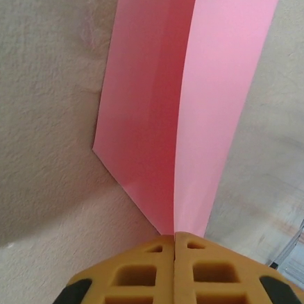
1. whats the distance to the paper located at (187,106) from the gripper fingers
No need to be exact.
Roughly 2 in.
